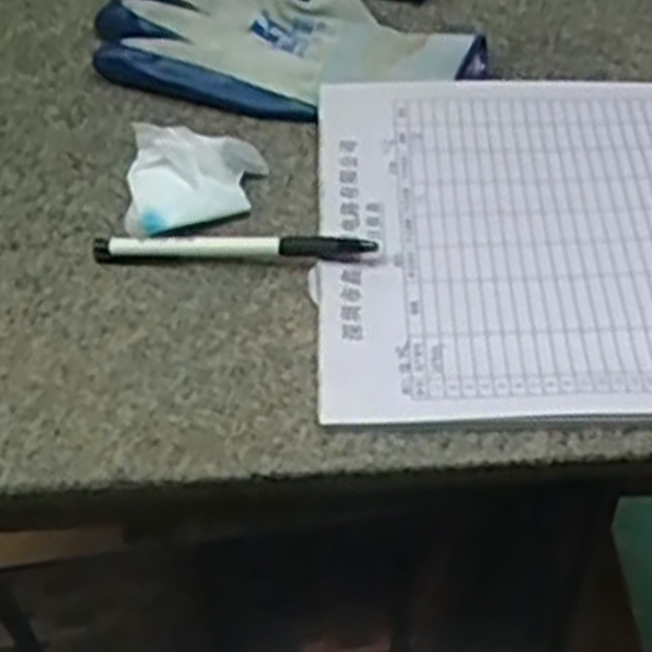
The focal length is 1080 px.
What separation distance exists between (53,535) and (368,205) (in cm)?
21.0

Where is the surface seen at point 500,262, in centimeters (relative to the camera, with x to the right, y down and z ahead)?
(7.9, -2.9, 49.5)

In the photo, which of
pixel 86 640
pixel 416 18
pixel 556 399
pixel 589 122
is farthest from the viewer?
pixel 416 18

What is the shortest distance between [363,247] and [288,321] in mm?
49

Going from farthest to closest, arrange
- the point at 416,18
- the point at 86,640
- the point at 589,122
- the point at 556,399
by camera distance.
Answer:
1. the point at 416,18
2. the point at 589,122
3. the point at 86,640
4. the point at 556,399

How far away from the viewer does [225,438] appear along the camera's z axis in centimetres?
44.3

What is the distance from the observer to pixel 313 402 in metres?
0.45

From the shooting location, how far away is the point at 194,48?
1.911ft

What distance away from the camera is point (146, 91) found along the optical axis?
0.59 m

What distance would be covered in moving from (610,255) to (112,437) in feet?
0.77

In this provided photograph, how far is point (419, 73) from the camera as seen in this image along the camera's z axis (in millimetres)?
575

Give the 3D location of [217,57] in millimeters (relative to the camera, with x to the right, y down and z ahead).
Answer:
(-58, -144, 581)

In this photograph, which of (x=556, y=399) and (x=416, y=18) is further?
(x=416, y=18)

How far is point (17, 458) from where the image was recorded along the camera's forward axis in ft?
1.45

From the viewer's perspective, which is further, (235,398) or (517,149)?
(517,149)

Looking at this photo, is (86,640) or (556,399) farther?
(86,640)

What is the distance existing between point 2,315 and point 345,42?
0.24 meters

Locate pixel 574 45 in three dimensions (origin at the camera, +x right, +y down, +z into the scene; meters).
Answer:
(0.139, -0.156, 0.613)

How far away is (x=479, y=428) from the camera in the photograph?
17.28 inches

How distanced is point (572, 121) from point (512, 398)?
181mm

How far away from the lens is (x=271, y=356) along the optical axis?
1.543 ft

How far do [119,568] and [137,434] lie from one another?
0.06 m

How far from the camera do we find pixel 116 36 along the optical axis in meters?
0.60
